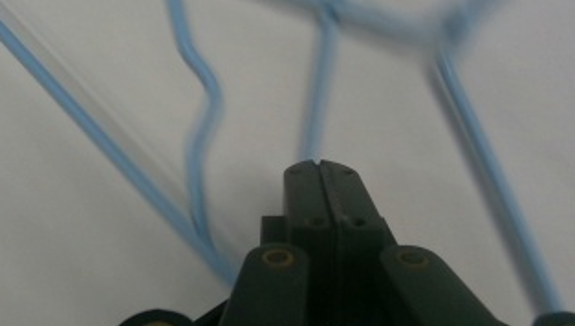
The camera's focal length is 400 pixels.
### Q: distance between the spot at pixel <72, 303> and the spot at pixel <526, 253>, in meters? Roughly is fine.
Looks like 0.15 m.

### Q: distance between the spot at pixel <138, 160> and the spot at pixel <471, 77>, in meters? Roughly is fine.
Looks like 0.12 m.

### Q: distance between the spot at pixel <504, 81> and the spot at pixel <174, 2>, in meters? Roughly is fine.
Looks like 0.12 m.

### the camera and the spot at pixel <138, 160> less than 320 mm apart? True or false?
true

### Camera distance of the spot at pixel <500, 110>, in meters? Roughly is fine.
Somewhere near 0.14 m.

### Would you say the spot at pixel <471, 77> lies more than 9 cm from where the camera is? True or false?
true

